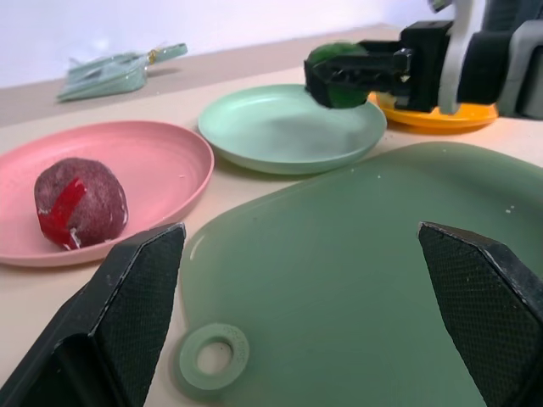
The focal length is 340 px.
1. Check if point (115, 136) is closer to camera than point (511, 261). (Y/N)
N.
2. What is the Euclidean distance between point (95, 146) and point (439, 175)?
~32.5 centimeters.
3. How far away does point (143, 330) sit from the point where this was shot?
~7.2 centimeters.
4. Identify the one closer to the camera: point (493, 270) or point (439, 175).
Point (493, 270).
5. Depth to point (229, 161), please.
~31.9 centimeters.
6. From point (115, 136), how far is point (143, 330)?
~31.4 centimeters.
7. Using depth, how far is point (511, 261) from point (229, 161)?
~27.1 centimeters.
